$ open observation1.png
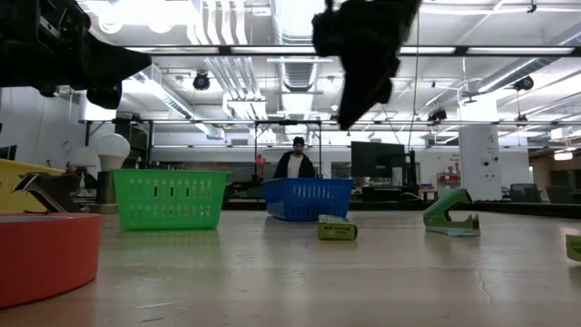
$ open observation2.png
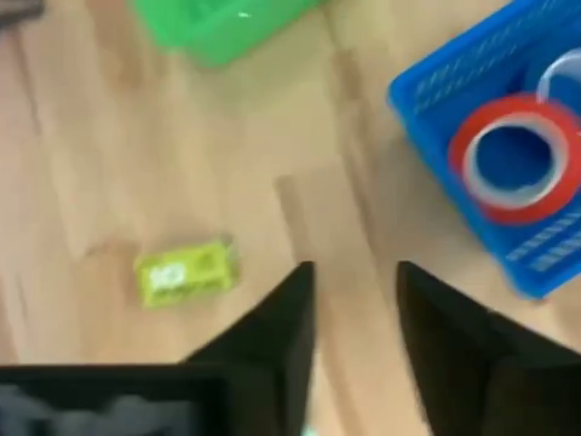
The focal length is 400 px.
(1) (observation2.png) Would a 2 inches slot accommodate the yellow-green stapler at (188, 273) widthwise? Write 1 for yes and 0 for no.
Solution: 1
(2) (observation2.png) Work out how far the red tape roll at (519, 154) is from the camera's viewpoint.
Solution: 8.6 inches
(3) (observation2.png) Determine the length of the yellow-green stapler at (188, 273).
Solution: 2.1 inches
